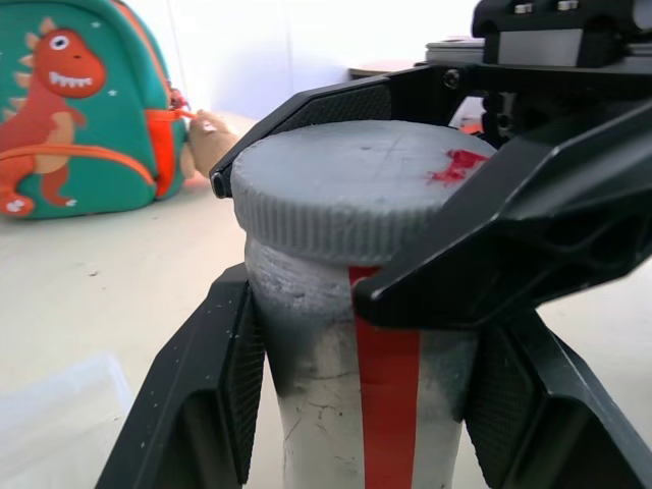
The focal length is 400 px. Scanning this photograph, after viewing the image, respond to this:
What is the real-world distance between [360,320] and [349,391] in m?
0.016

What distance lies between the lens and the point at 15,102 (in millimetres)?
431

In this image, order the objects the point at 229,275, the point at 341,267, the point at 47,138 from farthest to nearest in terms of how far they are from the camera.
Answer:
the point at 47,138, the point at 229,275, the point at 341,267

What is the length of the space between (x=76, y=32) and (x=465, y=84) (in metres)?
0.467

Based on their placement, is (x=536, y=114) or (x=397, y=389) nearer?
(x=397, y=389)

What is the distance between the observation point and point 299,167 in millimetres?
70

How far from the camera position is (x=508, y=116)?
111 mm

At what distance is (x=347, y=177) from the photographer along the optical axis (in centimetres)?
6.5

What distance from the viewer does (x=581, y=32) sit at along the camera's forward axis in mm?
90

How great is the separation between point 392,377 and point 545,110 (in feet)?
0.265

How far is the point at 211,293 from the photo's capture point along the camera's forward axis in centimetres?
7.7

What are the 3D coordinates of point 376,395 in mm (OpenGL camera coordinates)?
(9, -26, -69)

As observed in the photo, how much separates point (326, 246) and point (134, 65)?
468 millimetres

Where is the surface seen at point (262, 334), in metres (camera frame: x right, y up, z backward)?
(-0.012, -0.018, -0.079)

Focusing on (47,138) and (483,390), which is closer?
(483,390)

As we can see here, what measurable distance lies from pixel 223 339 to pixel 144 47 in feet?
1.537

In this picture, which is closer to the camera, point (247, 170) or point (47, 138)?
point (247, 170)

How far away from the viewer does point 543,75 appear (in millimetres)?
94

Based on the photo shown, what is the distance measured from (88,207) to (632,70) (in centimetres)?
50.1

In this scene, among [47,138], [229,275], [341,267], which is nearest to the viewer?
[341,267]

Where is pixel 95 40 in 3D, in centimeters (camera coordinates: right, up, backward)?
(-24.5, 21.8, -42.3)

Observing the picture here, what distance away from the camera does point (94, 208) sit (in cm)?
45.6

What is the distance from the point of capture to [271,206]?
6.1cm
